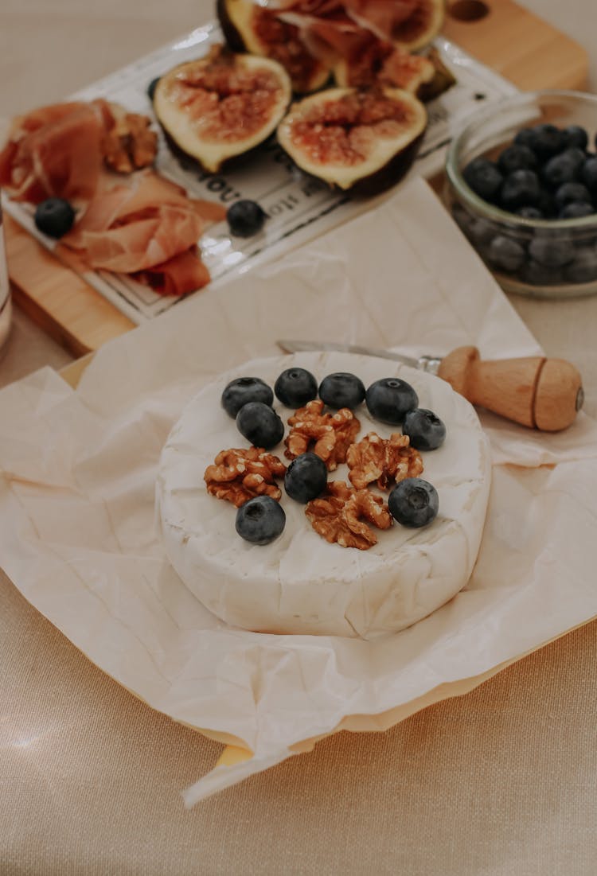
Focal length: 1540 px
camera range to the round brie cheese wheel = 50 cm
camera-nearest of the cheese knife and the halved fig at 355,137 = the cheese knife
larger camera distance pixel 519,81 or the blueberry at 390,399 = pixel 519,81
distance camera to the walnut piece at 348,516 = 50 cm
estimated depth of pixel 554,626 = 48 cm
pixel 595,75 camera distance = 73 cm
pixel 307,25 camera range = 70 cm
